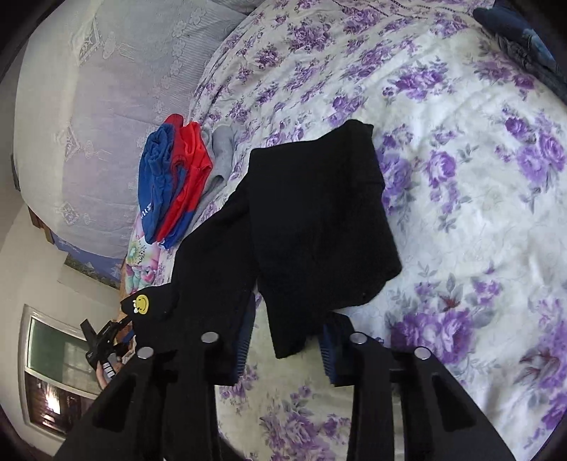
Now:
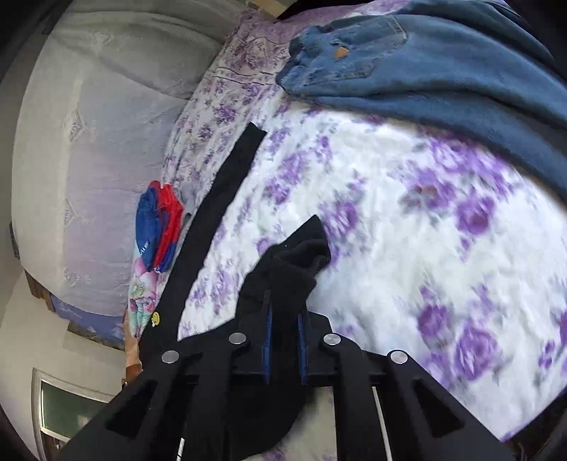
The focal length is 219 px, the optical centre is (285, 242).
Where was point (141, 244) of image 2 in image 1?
[143, 204]
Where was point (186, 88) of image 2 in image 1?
[246, 1]
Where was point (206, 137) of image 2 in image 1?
[267, 64]
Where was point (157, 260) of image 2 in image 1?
[161, 233]
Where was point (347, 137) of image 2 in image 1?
out of view
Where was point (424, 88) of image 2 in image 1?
out of view
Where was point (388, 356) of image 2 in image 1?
on the gripper
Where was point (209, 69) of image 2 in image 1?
out of view
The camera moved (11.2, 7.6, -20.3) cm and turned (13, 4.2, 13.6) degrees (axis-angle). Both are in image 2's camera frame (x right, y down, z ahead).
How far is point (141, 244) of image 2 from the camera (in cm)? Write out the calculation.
Same point in image 1: (143, 204)
Lens distortion: too large to triangulate
Estimated depth ≈ 58.9 cm
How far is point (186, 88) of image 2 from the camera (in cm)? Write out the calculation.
Same point in image 1: (246, 1)
Lens distortion: too large to triangulate
Estimated depth ≈ 58.3 cm
